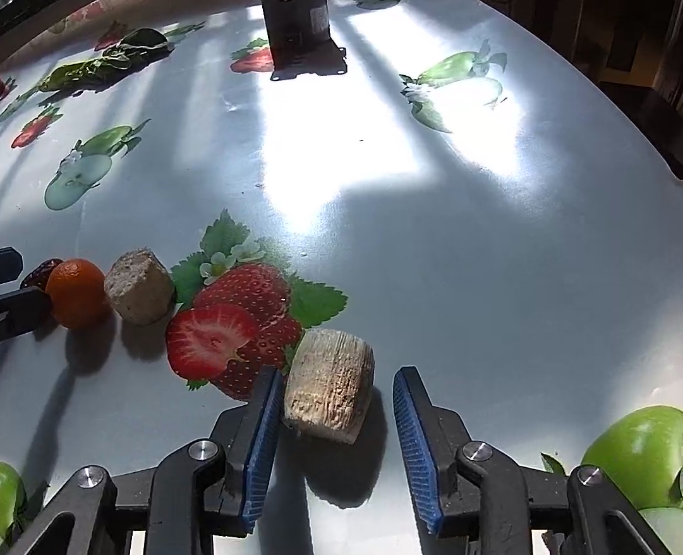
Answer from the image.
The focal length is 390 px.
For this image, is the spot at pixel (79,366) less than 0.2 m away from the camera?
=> yes
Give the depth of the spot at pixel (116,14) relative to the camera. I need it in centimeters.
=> approx. 43.6 cm
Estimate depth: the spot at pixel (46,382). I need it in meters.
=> approx. 0.134 m
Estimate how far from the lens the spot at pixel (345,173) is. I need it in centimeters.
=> approx. 18.9 cm
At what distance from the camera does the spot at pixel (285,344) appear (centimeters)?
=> approx. 13.8 cm
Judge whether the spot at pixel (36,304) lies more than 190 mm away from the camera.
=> no
